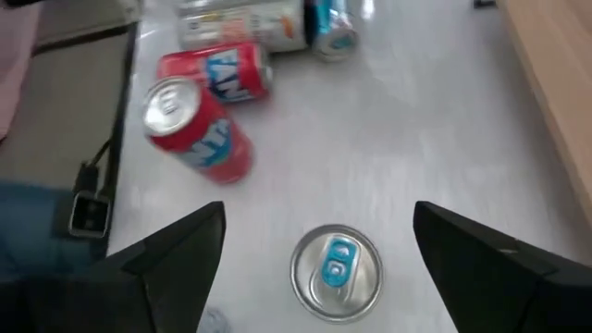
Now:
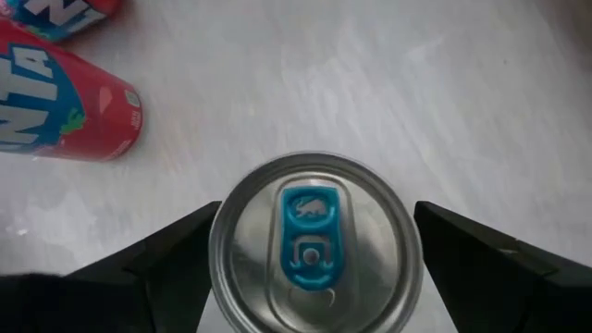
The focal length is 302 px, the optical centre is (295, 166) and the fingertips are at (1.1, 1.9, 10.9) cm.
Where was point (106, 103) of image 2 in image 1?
[239, 151]
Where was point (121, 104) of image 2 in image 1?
[244, 153]
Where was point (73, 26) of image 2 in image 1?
[234, 99]
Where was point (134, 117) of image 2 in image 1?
[247, 162]
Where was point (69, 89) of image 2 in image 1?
[229, 141]
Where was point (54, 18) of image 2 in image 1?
[227, 94]
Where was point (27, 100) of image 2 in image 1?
[211, 143]
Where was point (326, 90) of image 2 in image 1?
[374, 179]
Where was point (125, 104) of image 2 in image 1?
[247, 153]
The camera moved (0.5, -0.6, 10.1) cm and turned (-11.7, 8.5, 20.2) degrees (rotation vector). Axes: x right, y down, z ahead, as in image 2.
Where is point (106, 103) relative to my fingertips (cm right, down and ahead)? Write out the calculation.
Match in image 1: (239, 151)
Lens distortion: small
Without the rotation = (239, 151) rotated by (11.7, -8.5, -20.2) degrees = (177, 117)
Disparity in x = 177 - 106 = 71 px
Pixels from centre = 177 - 295 = -118 px
Depth = (focal length * move right - pixels from centre * move ahead) / disparity = (302 * 0.5 - (-118) * 10.1) / 71 = (151 - (-1191.8)) / 71 = 1342.8 / 71 = 18.9 cm
Right of the camera: about -12.0 cm
Down from the camera: about -4.0 cm
From the fingertips = (right, down, depth) - fingertips = (-12.0, -4.0, 18.9) - (1.1, 1.9, 10.9) = (-13.1, -5.9, 8.0) cm
Is that point where the fingertips would close? no
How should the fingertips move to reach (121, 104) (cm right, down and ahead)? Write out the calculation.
Match in image 1: (244, 153)
Lens distortion: small
Without the rotation = (244, 153) rotated by (11.7, -8.5, -20.2) degrees = (183, 117)
Disparity in x = 183 - 121 = 62 px
Pixels from centre = 183 - 295 = -112 px
Depth = (focal length * move right - pixels from centre * move ahead) / disparity = (302 * 0.5 - (-112) * 10.1) / 62 = (151 - (-1131.2)) / 62 = 1282.2 / 62 = 20.7 cm
Right of the camera = (x - centre x) * depth / focal length = (121 - 295) * 20.7 / 302 = -11.9 cm
Down from the camera = (y - centre y) * depth / focal length = (104 - 166) * 20.7 / 302 = -4.2 cm
From the fingertips = (right, down, depth) - fingertips = (-11.9, -4.2, 20.7) - (1.1, 1.9, 10.9) = (-13.0, -6.1, 9.8) cm
Is that point where the fingertips would close? no
